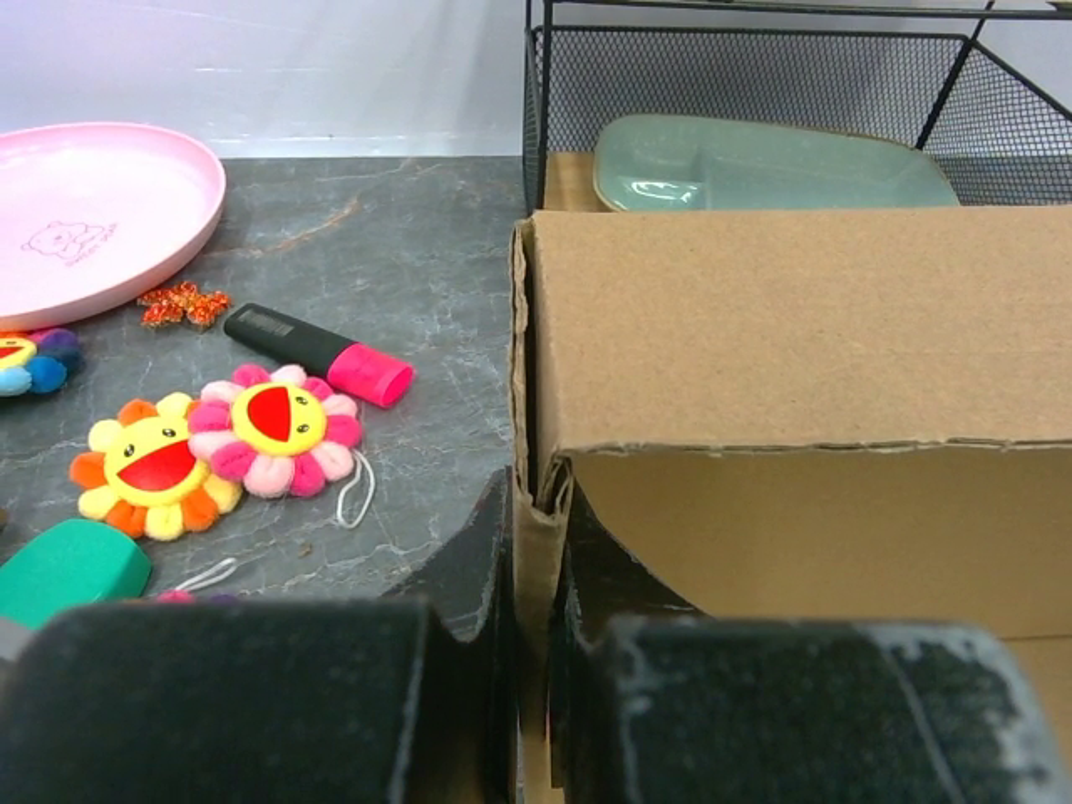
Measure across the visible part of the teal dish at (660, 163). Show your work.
Real size ≈ 21.9 cm
Edges: (595, 163), (935, 163)
Size in the image = 935 - 595 = 340 px
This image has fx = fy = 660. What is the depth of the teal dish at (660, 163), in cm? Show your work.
Distance from the camera = focal length × real size / size in the image = 660 × 21.9 / 340 = 42.5 cm
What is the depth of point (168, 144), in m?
0.42
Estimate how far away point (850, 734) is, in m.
0.03
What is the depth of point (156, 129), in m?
0.43
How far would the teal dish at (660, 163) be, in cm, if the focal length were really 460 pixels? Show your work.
Distance from the camera = focal length × real size / size in the image = 460 × 21.9 / 340 = 29.6 cm
